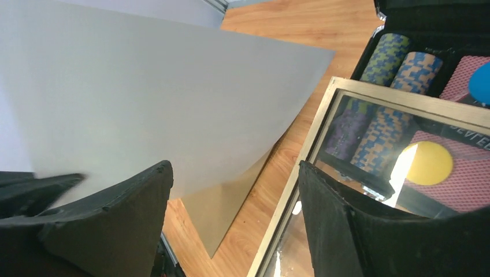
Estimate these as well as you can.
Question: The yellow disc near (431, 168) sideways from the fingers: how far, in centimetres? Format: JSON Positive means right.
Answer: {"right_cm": 21.0}

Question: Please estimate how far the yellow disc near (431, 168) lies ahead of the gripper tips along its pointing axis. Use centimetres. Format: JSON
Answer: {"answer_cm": 6.2}

